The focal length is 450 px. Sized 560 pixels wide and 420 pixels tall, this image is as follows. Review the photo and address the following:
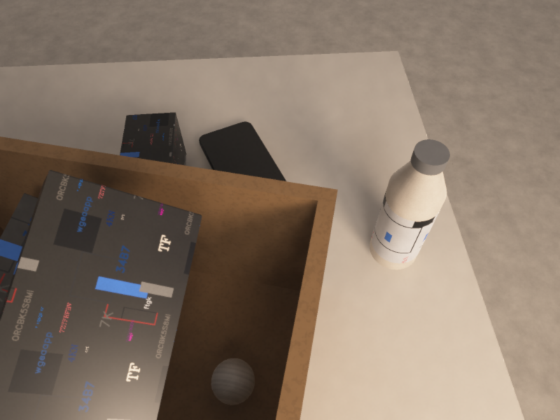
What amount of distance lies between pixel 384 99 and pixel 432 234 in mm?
237

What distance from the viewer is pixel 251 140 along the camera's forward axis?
1.978ft

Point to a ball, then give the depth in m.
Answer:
(232,381), 0.391 m

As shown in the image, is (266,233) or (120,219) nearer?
(120,219)

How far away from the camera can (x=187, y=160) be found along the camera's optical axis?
593 mm

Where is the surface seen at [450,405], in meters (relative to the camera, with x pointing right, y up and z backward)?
(0.159, -0.183, -0.418)

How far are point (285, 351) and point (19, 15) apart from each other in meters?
2.104

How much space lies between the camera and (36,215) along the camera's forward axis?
24.0 centimetres

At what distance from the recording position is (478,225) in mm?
1299

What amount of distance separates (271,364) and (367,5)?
1.886 m

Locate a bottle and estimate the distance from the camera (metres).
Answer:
[410,206], 0.406 metres

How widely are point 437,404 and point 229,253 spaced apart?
9.54 inches

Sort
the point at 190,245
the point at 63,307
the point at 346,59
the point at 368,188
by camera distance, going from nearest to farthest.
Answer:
the point at 63,307, the point at 190,245, the point at 368,188, the point at 346,59

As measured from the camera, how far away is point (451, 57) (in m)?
1.747

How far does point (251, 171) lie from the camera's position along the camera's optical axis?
1.876ft

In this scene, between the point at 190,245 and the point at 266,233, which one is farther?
the point at 266,233

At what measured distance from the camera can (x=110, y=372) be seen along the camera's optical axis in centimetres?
24.9

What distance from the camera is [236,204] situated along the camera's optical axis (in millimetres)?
371

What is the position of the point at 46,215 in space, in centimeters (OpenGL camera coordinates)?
(-12.6, -0.3, -24.2)
